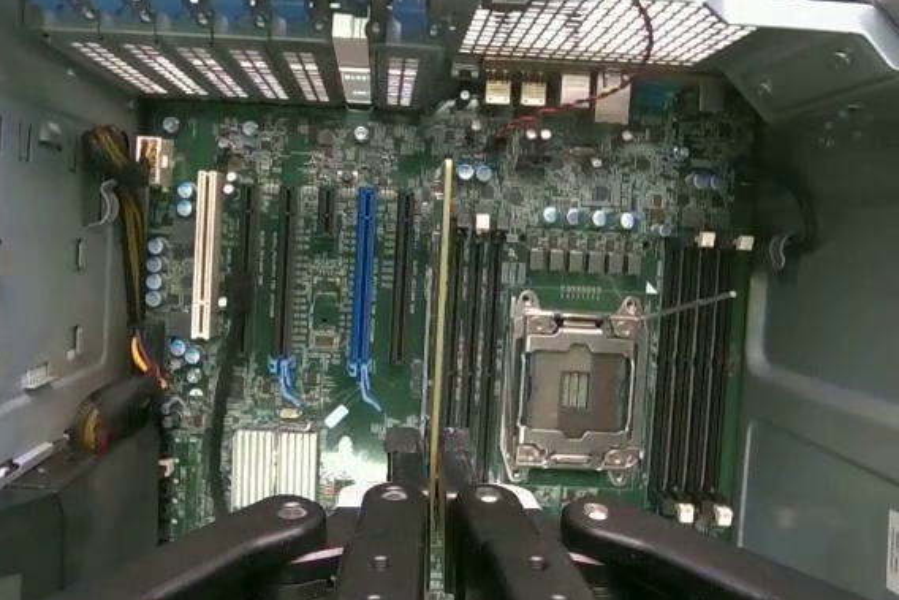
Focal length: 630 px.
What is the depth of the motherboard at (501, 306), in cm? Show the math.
Physical size ~ 32.3 cm
Edges: (147, 312), (744, 302)
Apparent size = sqrt((744 - 147)**2 + (312 - 302)**2) = 597 px
Distance = focal length * physical size / apparent size = 630 * 32.3 / 597 = 34.1 cm
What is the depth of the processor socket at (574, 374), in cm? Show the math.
Physical size ~ 8.4 cm
Edges: (571, 469), (576, 313)
Apparent size = sqrt((576 - 571)**2 + (469 - 313)**2) = 156 px
Distance = focal length * physical size / apparent size = 630 * 8.4 / 156 = 33.9 cm
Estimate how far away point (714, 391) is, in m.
0.336
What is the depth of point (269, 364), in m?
0.323
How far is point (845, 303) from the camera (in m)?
0.274
